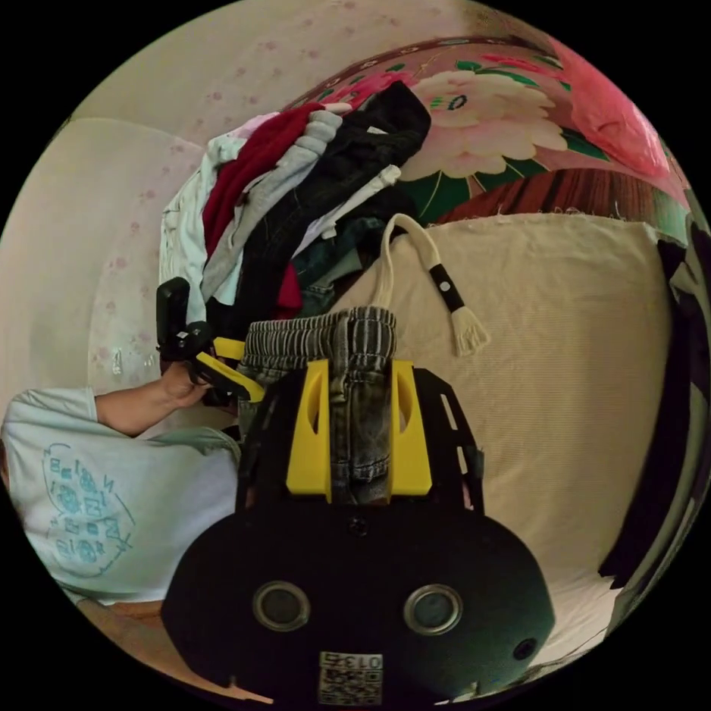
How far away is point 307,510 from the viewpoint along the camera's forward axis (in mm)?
46

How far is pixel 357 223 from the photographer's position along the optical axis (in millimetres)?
313

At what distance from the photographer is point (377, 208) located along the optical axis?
310mm

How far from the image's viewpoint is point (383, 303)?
0.792 ft
